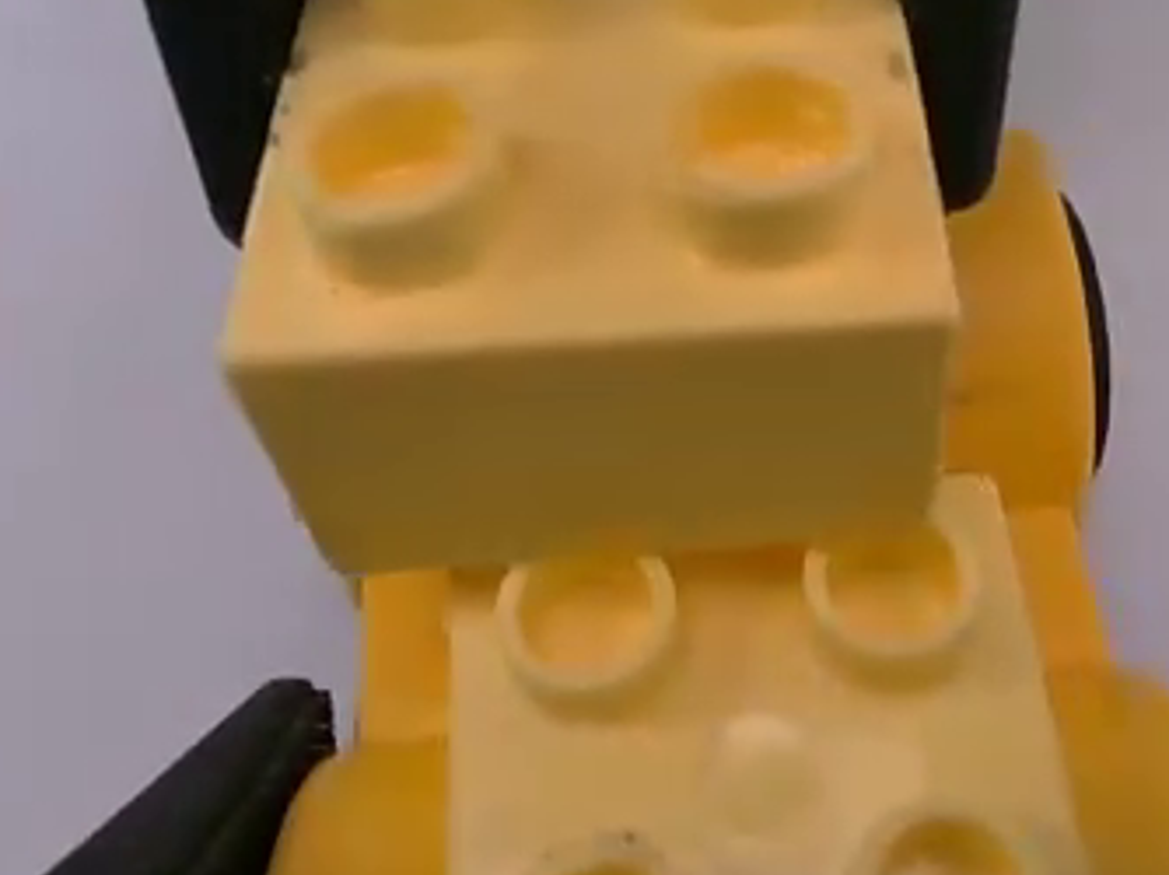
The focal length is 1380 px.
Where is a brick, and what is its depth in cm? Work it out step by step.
Position in the image: (596, 428)
Edge pixels: (245, 234), (936, 191)
Apparent size = √((936 - 245)² + (234 - 191)²) = 692 px
True size ≈ 3.4 cm
Distance from the camera = focal length · true size / apparent size = 1380 · 3.4 / 692 = 6.8 cm
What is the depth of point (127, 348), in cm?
13.2
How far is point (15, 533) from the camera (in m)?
0.120
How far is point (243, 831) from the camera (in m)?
0.072
